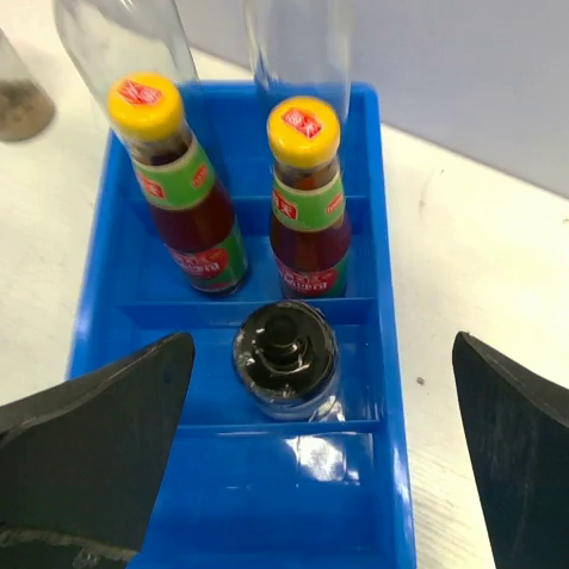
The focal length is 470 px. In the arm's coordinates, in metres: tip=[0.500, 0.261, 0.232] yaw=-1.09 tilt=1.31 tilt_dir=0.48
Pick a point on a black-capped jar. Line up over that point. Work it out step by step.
Black-capped jar: at (284, 358)
Going straight down, the gripper lands at: (323, 424)
Gap right in the picture ≈ -0.021 m
Gap up in the picture ≈ 0.021 m
Picture right, in the arm's axes = (cos(yaw), sin(yaw)) = (cos(-1.09), sin(-1.09)) = (0.462, -0.887)
Picture up, in the arm's axes = (-sin(yaw), cos(yaw)) = (0.887, 0.462)
Move = gap right × picture right + gap up × picture up = -0.021 × (0.462, -0.887) + 0.021 × (0.887, 0.462) = (0.009, 0.028) m
New position = tip + move = (0.500, 0.261) + (0.009, 0.028) = (0.509, 0.289) m
Distance to move = √(0.009² + 0.028²) = 0.029 m
Lined up to begin with (within 0.02 m)? 0.029 ≥ 0.02, so no
